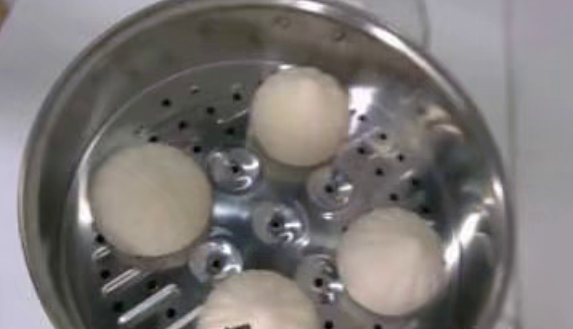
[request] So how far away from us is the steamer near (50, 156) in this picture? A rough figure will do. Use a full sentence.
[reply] The camera sees the steamer near (50, 156) at a depth of 0.32 m.
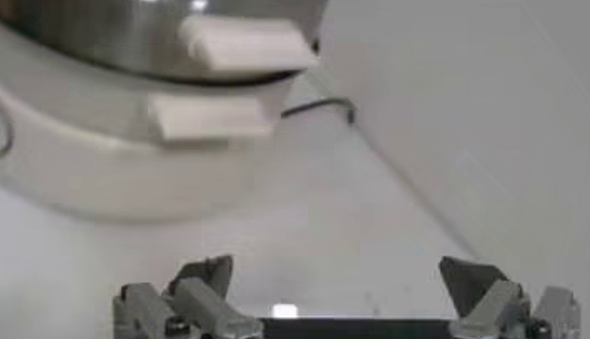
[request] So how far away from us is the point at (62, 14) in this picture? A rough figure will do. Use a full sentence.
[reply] The camera sees the point at (62, 14) at a depth of 0.34 m.
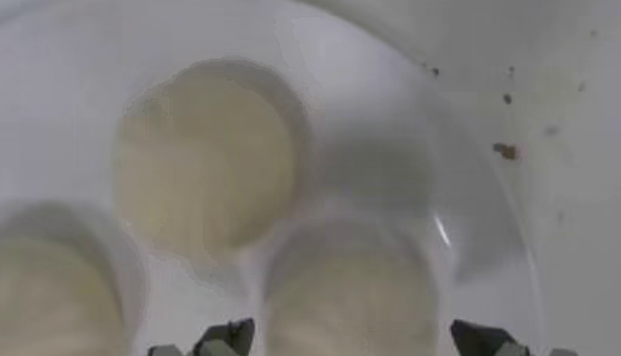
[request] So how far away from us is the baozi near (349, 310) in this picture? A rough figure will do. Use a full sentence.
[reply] The camera sees the baozi near (349, 310) at a depth of 0.25 m.
